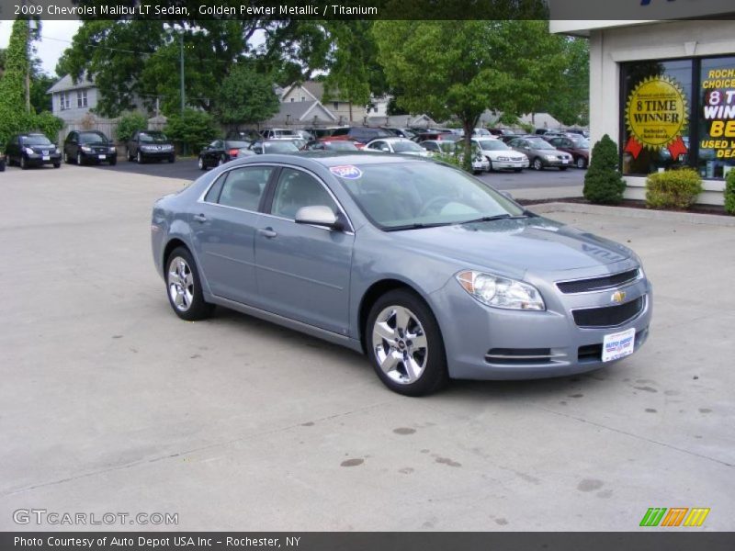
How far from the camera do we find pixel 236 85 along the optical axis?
165ft

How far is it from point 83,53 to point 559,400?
51.4 meters

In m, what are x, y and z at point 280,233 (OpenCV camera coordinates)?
(-0.68, -0.33, 6.91)

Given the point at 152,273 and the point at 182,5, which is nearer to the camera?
the point at 152,273

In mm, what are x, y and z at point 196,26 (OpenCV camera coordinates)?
(-9737, -14174, 49812)

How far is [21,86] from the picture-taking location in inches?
1898

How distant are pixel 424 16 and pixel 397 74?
1662mm

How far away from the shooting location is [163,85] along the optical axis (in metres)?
48.5

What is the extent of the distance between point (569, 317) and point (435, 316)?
84 centimetres

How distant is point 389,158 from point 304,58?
48.0m

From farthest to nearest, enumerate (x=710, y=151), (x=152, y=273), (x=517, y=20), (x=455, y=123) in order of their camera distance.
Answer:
1. (x=455, y=123)
2. (x=517, y=20)
3. (x=710, y=151)
4. (x=152, y=273)

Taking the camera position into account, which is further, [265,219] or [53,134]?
[53,134]

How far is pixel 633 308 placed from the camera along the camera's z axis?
6.02m

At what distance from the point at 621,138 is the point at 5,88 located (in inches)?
1543

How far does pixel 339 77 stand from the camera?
5291cm

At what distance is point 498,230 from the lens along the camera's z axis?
21.2 feet

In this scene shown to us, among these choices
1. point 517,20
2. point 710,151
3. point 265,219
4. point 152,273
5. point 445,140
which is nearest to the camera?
point 265,219

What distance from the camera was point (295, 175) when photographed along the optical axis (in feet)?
23.3

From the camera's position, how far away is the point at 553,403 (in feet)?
18.9

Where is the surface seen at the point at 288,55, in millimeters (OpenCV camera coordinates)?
(-4805, -13461, 53625)

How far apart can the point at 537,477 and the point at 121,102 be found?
5423 centimetres

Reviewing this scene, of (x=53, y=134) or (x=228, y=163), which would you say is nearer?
(x=228, y=163)

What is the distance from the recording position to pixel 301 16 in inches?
2028
